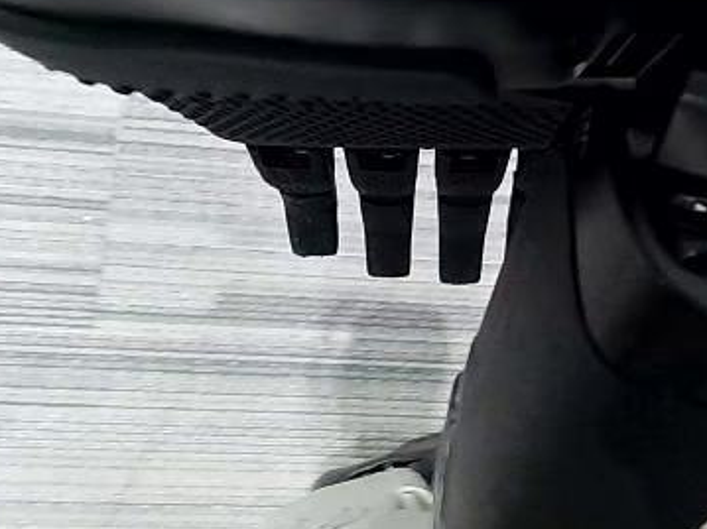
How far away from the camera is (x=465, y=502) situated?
0.269 feet

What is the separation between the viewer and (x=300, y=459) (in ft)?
1.83

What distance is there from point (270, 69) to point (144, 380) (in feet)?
1.83

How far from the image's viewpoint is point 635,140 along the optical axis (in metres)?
0.06

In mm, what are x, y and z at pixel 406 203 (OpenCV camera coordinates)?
(14, -16, 153)

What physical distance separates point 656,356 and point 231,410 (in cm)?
55.1

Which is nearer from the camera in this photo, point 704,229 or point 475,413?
point 704,229

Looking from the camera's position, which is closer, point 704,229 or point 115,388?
point 704,229

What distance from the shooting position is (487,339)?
7.4 centimetres

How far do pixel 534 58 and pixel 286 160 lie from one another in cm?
7.5

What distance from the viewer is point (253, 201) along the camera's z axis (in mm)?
601

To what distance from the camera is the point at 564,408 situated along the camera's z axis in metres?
0.06

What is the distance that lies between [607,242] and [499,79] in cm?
2.0

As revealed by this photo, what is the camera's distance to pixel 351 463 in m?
0.55

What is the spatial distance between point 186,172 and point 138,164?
0.149ft

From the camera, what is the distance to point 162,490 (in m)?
0.56

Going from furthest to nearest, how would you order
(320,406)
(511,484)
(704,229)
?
(320,406) → (511,484) → (704,229)

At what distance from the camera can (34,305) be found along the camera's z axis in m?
0.60

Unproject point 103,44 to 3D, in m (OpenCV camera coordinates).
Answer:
(-0.024, -0.022, 0.063)

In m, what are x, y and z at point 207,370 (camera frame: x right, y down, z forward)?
(-0.129, 0.096, 0.577)

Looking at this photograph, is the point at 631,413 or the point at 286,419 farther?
the point at 286,419

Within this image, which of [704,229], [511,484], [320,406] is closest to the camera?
[704,229]

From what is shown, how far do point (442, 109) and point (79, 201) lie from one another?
1.984ft
